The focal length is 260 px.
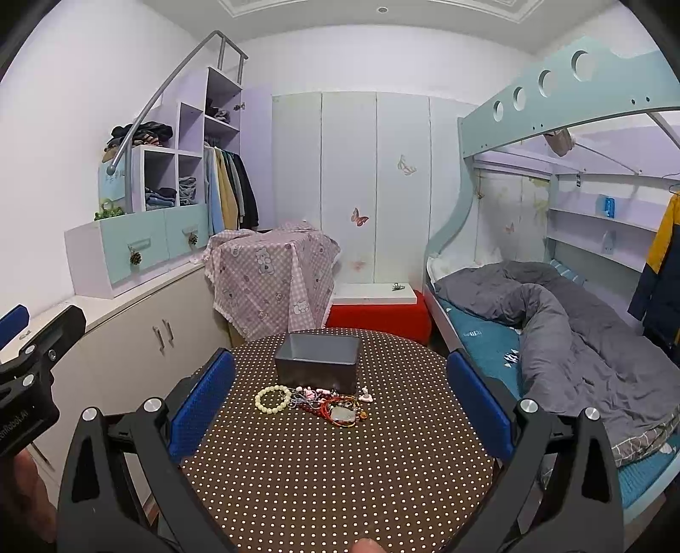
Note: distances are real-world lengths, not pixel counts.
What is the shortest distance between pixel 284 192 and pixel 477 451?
1.873 m

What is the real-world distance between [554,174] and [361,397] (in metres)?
2.305

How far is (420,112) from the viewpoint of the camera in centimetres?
156.5

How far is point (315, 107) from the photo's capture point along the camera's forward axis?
161.7 centimetres

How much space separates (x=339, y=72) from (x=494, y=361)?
2066mm

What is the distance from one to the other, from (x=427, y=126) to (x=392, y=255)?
100.9cm

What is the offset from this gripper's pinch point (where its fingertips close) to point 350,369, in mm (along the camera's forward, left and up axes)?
(281, -17, -112)

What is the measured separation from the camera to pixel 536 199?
5.333 feet

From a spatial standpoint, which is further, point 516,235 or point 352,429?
point 516,235

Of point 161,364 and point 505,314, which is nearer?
point 161,364

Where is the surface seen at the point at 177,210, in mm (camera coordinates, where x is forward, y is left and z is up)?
(1059, 779, 323)

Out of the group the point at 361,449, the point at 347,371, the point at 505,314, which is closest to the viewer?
the point at 361,449

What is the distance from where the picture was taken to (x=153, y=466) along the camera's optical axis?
4.0cm

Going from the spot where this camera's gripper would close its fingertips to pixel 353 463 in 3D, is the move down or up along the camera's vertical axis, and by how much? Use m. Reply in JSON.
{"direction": "down", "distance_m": 0.210}

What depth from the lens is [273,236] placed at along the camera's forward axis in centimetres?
142.1

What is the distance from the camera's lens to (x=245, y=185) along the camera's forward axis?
160.3 centimetres

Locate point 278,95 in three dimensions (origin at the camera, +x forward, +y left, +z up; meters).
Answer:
(1.596, 0.460, 1.367)

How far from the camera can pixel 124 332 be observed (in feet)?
2.122

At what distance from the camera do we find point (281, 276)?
4.000ft

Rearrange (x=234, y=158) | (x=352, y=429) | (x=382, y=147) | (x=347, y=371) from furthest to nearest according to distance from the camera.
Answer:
1. (x=382, y=147)
2. (x=234, y=158)
3. (x=347, y=371)
4. (x=352, y=429)

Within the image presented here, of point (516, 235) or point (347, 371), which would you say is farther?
point (516, 235)

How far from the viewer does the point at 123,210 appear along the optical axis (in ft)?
2.696

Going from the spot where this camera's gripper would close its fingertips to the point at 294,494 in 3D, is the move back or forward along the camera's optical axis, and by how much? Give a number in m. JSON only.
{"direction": "forward", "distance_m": 0.107}

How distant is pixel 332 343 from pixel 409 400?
0.175 metres

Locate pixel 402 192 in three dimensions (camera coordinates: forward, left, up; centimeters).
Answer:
(176.4, -45.1, 60.4)

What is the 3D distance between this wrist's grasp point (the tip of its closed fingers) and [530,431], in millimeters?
96

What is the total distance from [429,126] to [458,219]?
0.724m
